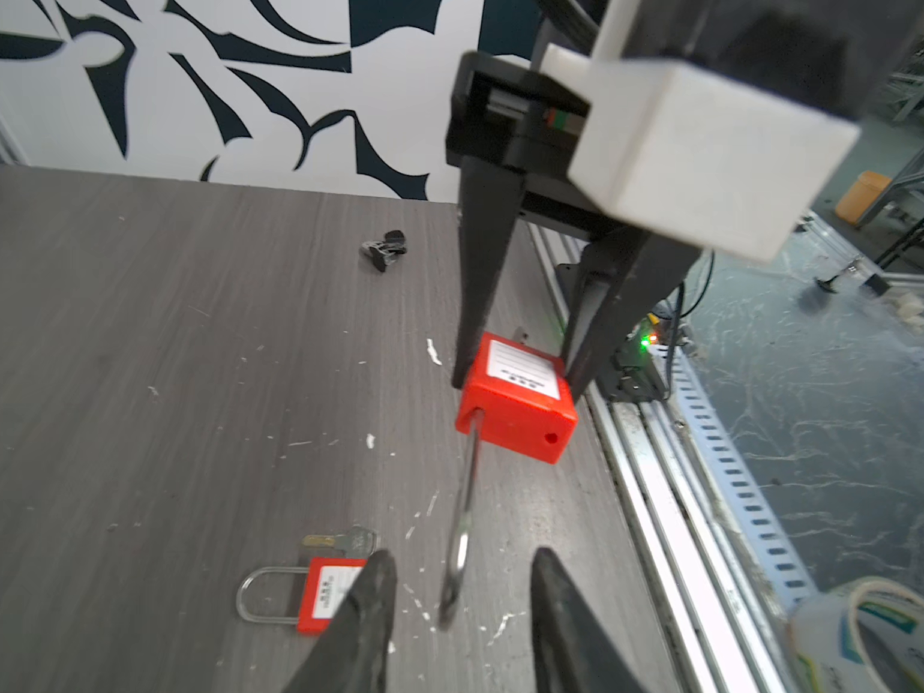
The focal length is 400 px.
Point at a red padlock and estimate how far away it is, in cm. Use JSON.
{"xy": [514, 383], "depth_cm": 14.0}
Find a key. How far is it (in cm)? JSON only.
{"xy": [354, 543], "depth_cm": 29.1}
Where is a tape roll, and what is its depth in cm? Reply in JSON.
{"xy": [886, 658], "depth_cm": 28.8}
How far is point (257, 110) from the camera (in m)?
0.56
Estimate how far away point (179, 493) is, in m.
0.30
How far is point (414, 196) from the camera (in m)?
0.68
